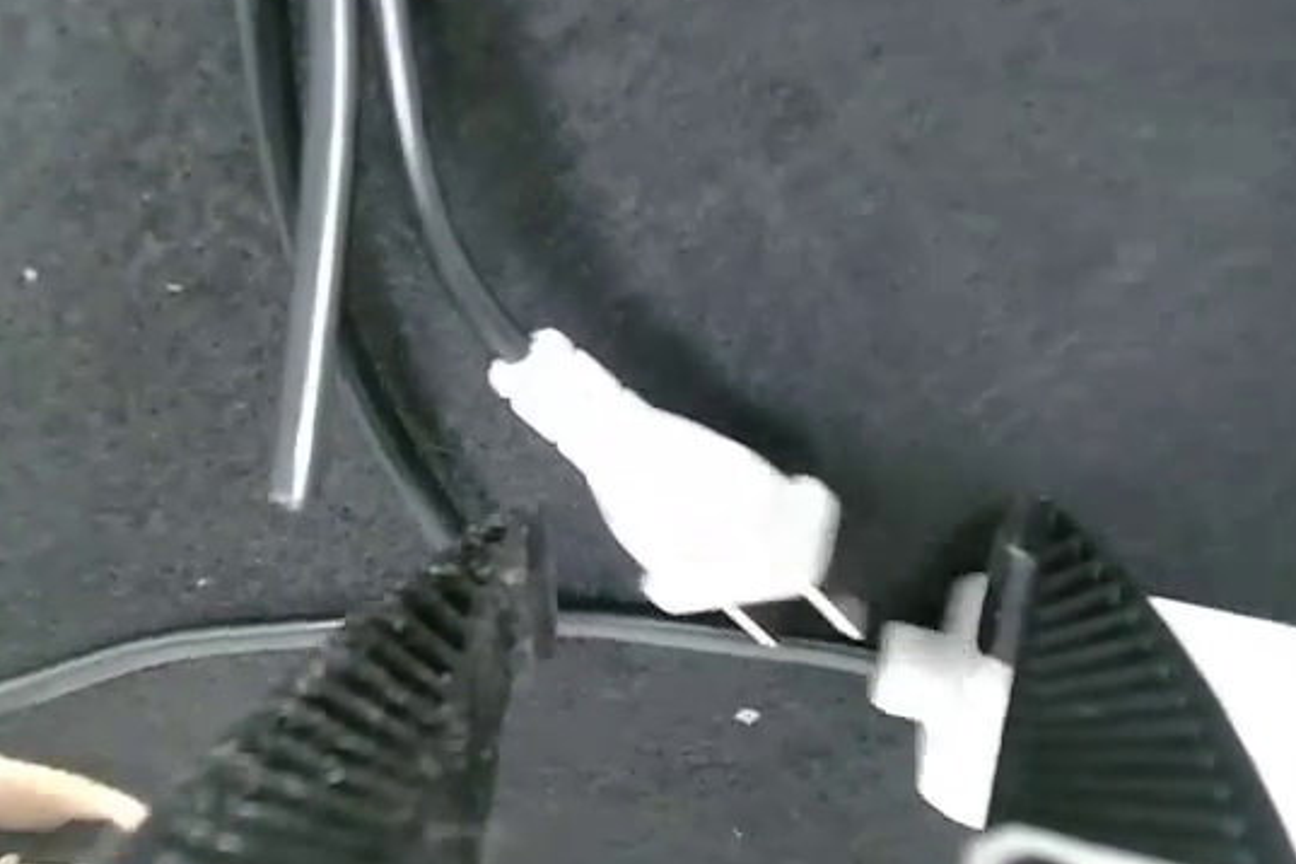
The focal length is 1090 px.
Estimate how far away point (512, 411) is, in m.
0.133
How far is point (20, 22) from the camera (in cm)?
11.6
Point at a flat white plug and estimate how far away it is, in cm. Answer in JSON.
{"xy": [667, 483], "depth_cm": 12.5}
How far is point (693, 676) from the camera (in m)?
0.151
